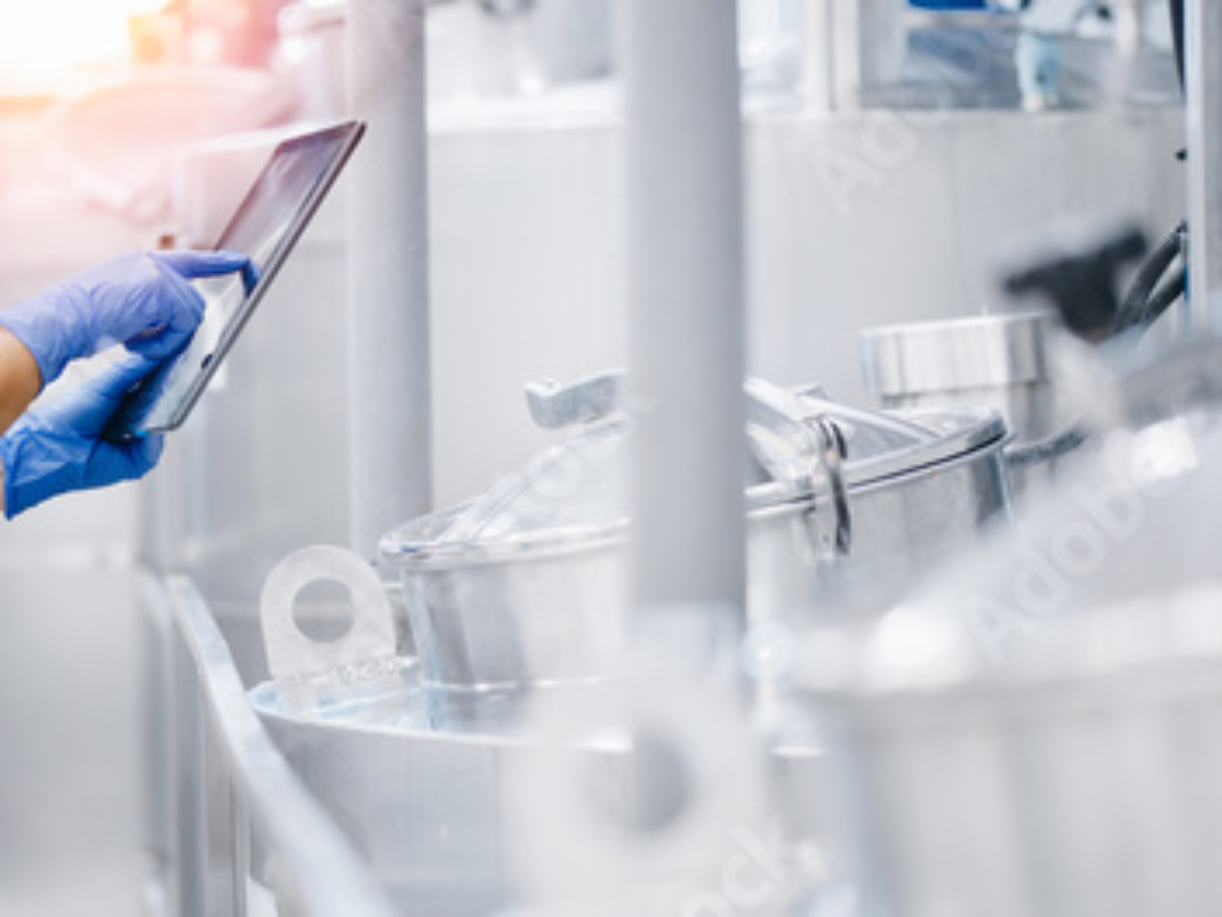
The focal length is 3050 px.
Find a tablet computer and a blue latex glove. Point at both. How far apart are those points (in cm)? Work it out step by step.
Tablet computer: at (269, 255), depth ~ 190.8 cm
Blue latex glove: at (119, 307), depth ~ 206.3 cm
Gap across the image ~ 11.5 cm
Depth gap = 206.3 - 190.8 = 15.5 cm
Total distance = sqrt(gap across the image**2 + depth gap**2) = sqrt(11.5**2 + 15.5**2) = 19.3 cm
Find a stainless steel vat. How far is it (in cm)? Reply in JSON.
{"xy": [800, 536], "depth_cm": 176.6}
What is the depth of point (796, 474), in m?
1.786
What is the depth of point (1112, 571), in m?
1.204
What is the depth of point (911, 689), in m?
1.141
